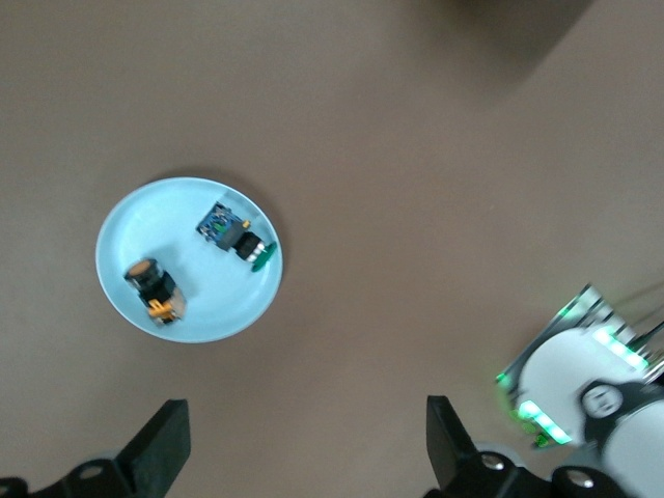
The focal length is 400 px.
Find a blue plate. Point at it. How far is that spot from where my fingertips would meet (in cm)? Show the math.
Where the fingertips would meet: pixel (310, 405), depth ≈ 16.4 cm
Blue plate: pixel (153, 222), depth ≈ 41.1 cm
Ahead = object depth - fingertip depth = 41.1 - 16.4 = 24.7 cm
Right of the fingertips ≈ -17.7 cm
Down from the fingertips ≈ -9.4 cm
Distance = √(ahead² + right² + down²) = √(24.7² + (-17.7)² + (-9.4)²) = 31.8 cm
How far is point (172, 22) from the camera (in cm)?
35.9
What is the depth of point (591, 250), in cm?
55.8
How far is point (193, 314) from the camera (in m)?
0.456
